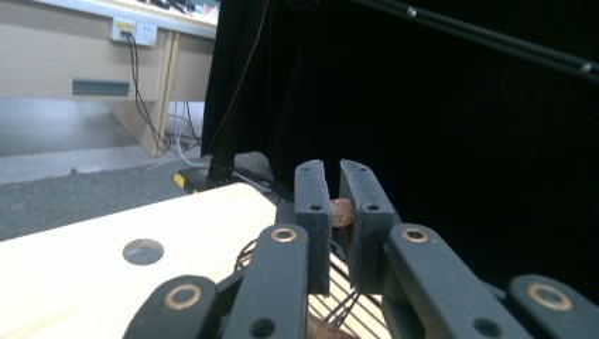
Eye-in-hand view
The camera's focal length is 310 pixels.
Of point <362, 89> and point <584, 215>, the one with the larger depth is point <362, 89>.
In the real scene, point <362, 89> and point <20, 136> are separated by one hundred fifty-nine centimetres, point to point.
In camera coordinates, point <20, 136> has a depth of one hundred forty-four centimetres.
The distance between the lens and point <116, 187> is one hundred thirty-six centimetres.
